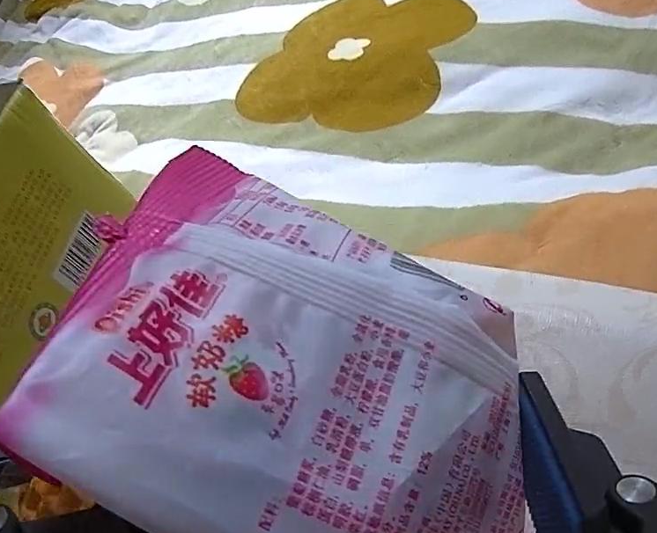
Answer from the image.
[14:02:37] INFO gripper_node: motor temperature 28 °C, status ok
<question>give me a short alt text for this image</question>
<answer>pink and white candy bag held by a gripper</answer>
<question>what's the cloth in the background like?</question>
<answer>it's a green and white striped fabric with big flower shapes printed on it.</answer>
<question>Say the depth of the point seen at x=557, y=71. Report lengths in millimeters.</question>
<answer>492 mm</answer>
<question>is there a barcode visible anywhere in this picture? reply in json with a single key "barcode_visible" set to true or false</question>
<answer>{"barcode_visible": true}</answer>
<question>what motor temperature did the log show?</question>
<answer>the log shows a motor temperature of 28 °C.</answer>
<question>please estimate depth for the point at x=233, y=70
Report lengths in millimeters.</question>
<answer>706 mm</answer>
